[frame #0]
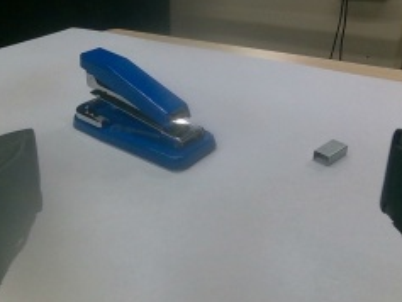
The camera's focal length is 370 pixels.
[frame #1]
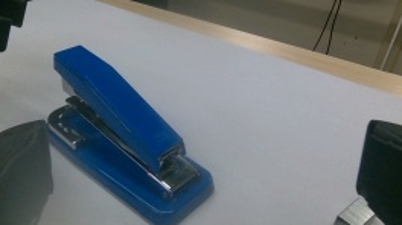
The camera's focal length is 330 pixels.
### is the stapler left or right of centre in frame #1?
Left

